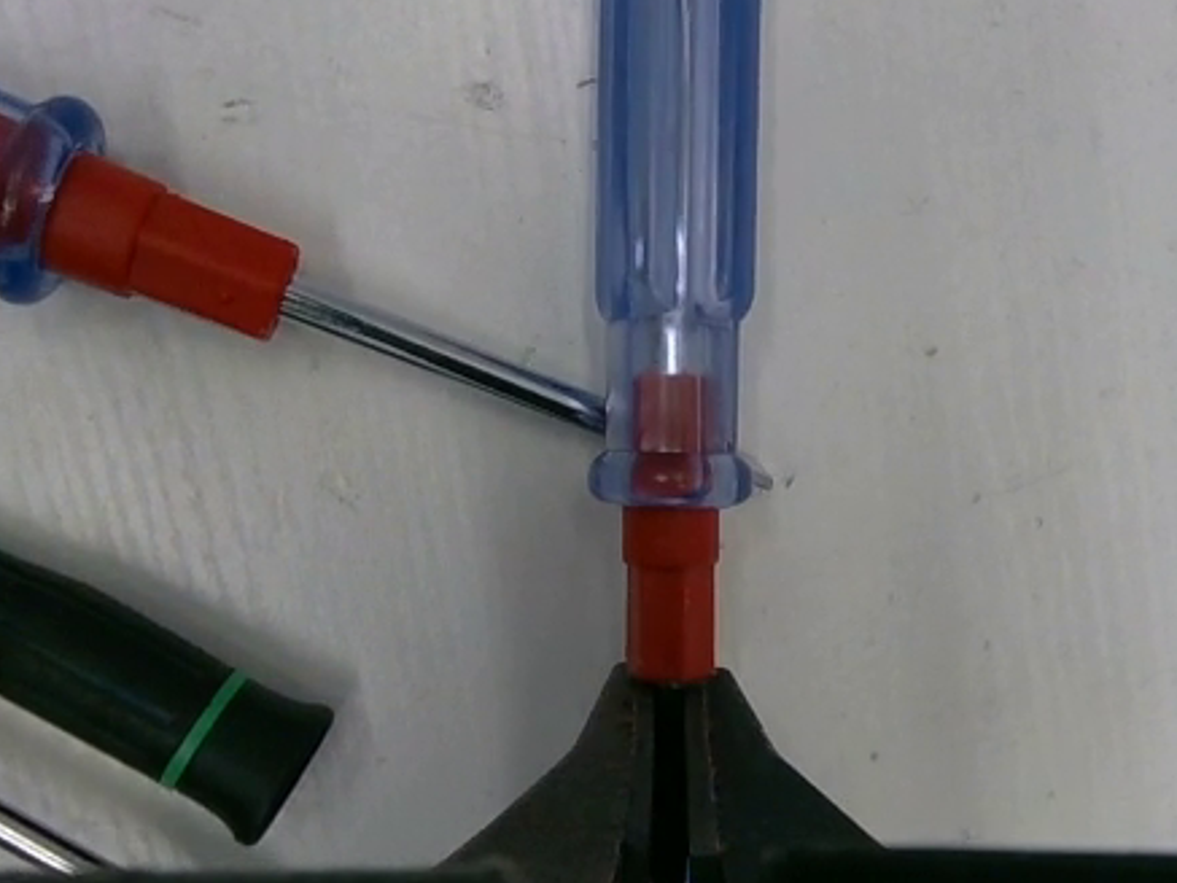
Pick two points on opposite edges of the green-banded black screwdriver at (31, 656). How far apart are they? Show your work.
True span: about 1.6 cm
Edge pixels: (9, 700), (70, 580)
Span in the image = sqrt((70 - 9)^2 + (700 - 580)^2) = 135 px
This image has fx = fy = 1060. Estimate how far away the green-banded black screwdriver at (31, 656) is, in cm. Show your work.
Depth = focal length * true span / span in the image = 1060 * 1.6 / 135 = 12.6 cm
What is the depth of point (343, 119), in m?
0.131
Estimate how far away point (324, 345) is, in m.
0.135
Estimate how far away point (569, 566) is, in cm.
14.7
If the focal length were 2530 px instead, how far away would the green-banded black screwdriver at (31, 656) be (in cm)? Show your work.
Depth = focal length * true span / span in the image = 2530 * 1.6 / 135 = 30.0 cm
